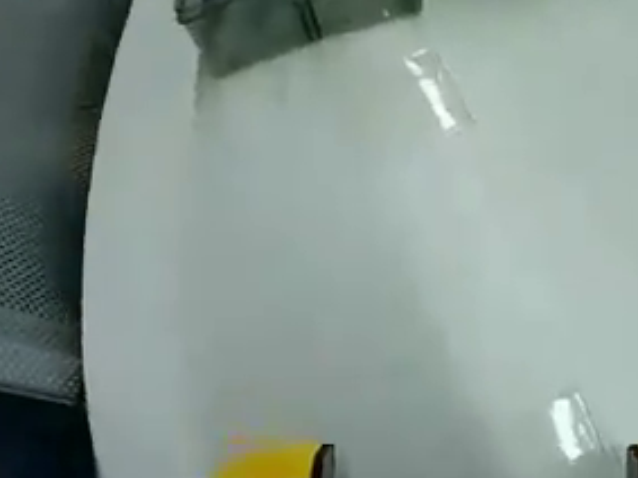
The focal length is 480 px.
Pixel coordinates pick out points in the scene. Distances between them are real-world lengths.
[INFO] direct distance point <627, 231>–point <530, 32>: 4 inches
[INFO] point <494, 395> depth value: 5 inches
[INFO] depth of point <235, 393>: 6 inches
[INFO] lens-to-point <343, 109> distance: 8 inches
[INFO] point <530, 32> z distance from camera: 7 inches
[INFO] camera distance point <346, 174> minus point <627, 231>: 2 inches
